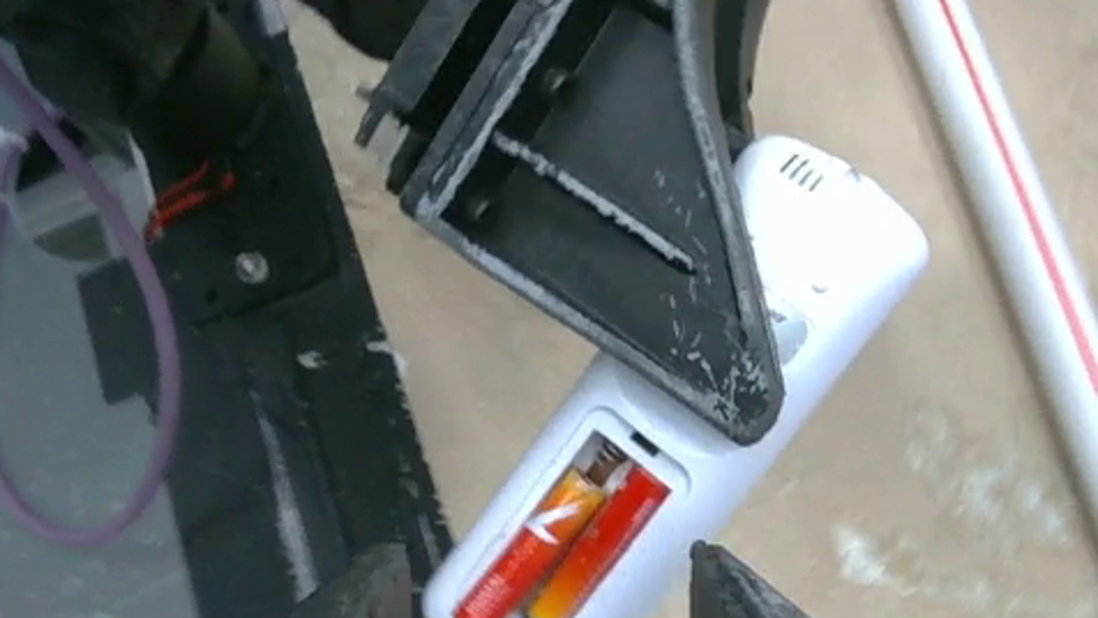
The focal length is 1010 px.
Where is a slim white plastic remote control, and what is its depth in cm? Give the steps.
Location: (628, 485)
Edges: (586, 370), (750, 490)
Size in pixels = sqrt((750 - 586)^2 + (490 - 370)^2) = 203 px
True size ≈ 4.3 cm
Depth = focal length * true size / size in pixels = 1010 * 4.3 / 203 = 21.4 cm
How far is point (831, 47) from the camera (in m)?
0.420
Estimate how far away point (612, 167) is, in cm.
20.3
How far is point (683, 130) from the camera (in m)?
0.198
